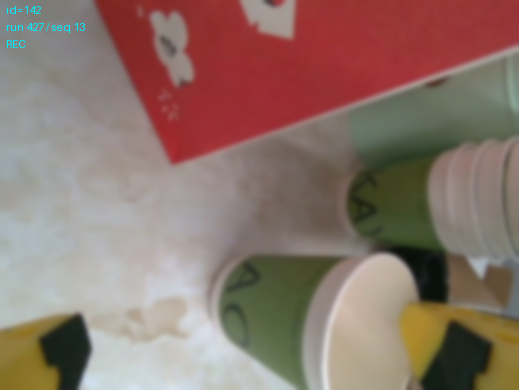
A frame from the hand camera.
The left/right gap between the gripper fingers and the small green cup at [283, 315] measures 0.4 in to the right.
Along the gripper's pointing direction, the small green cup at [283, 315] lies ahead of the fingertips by 2.8 in.
